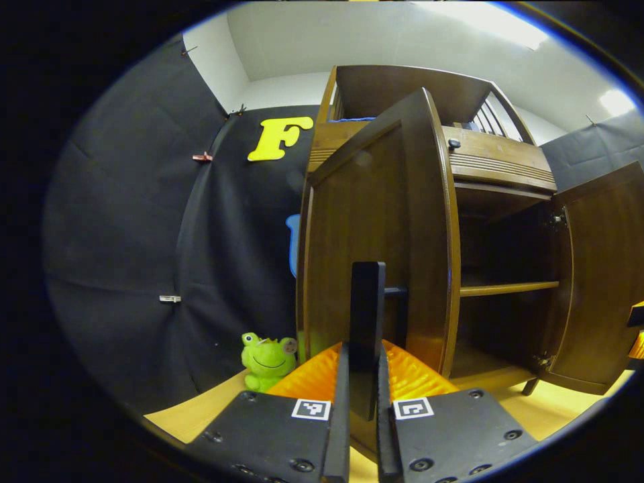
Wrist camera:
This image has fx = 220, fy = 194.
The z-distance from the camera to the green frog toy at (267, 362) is 42 cm.
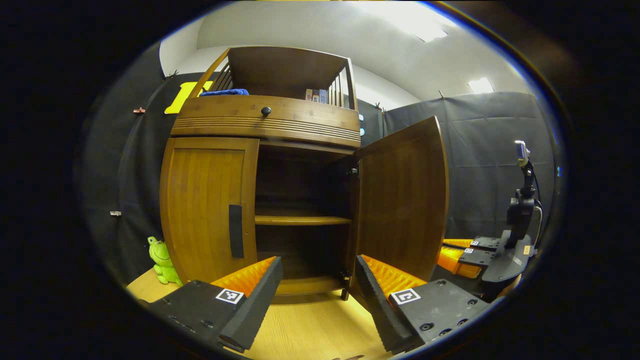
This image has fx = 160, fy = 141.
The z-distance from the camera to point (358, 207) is 42 cm.
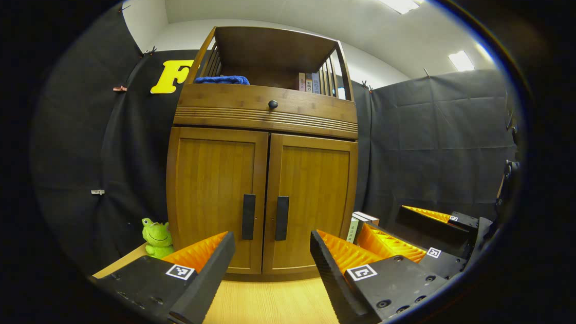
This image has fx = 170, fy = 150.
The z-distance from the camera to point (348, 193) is 50 cm.
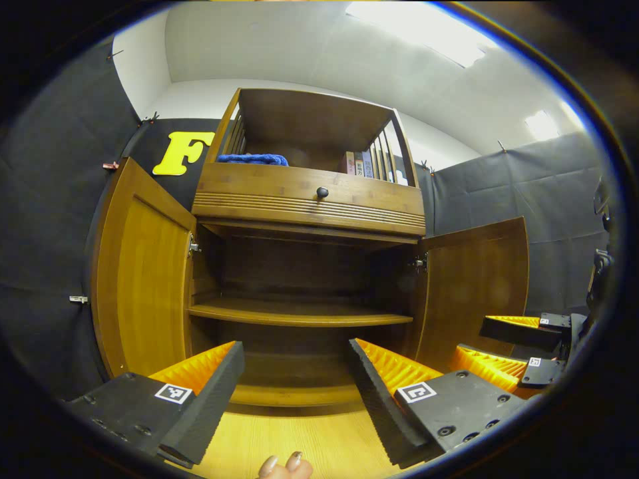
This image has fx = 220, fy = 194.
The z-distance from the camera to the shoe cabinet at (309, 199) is 46 cm.
